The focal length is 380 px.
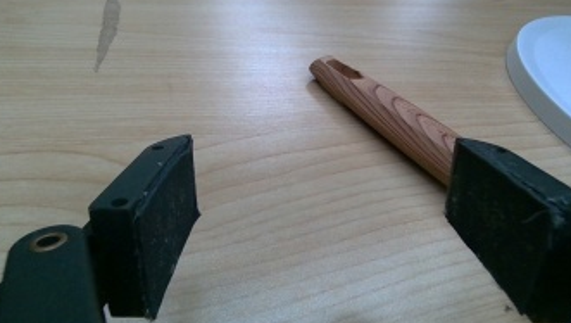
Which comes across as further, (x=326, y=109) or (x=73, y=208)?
(x=326, y=109)

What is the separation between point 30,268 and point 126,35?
0.608ft

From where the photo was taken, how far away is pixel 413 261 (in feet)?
0.450

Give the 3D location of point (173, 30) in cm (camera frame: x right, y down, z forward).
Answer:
(-6.7, -7.8, 22.0)

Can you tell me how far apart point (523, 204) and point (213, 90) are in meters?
0.148

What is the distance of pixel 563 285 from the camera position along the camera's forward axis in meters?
0.069

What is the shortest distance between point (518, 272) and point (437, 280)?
63 millimetres

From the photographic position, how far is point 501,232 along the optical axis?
0.258 ft

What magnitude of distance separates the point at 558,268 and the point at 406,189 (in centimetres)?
9.3

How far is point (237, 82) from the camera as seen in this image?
0.637 ft

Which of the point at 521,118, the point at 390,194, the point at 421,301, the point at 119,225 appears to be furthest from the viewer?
the point at 521,118

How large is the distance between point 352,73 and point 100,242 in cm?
15.4

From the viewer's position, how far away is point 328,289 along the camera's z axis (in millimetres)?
125

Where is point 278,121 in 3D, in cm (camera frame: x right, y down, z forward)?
(-0.3, -1.9, 17.8)

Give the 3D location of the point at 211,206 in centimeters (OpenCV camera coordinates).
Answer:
(-2.8, 1.7, 14.1)

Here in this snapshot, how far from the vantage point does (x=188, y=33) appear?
0.724ft

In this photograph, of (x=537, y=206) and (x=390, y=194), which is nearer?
(x=537, y=206)

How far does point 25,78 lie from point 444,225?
0.200 meters

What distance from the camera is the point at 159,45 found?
0.681 feet

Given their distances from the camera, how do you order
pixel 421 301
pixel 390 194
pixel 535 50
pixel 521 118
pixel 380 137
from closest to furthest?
1. pixel 421 301
2. pixel 390 194
3. pixel 380 137
4. pixel 521 118
5. pixel 535 50

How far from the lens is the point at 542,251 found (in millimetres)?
67

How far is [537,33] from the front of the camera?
26.6 centimetres

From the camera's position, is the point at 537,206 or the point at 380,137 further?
the point at 380,137
